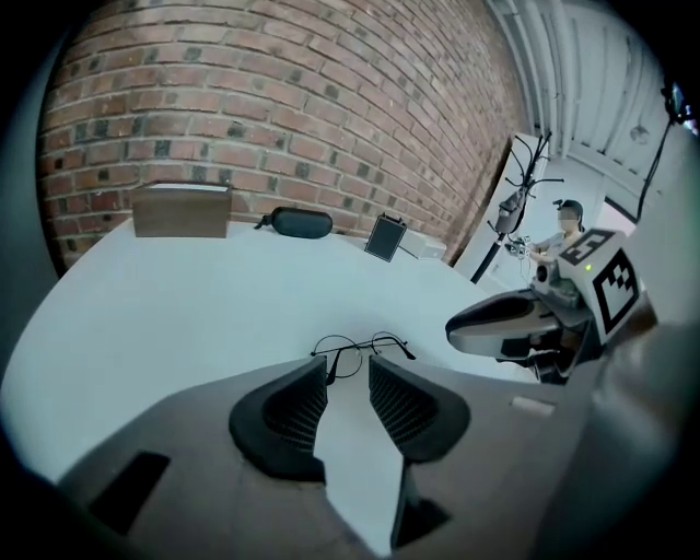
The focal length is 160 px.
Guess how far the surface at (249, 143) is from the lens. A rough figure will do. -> 29 centimeters
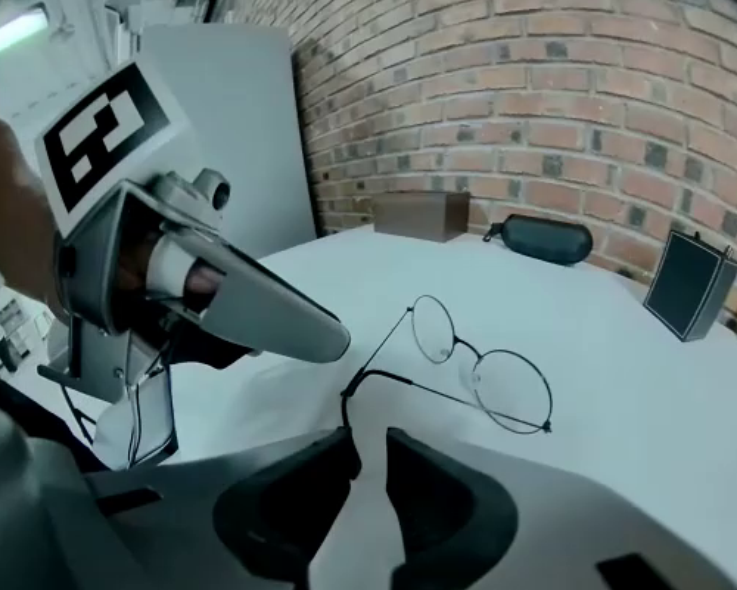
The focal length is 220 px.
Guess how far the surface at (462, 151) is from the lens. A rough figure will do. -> 44 centimeters
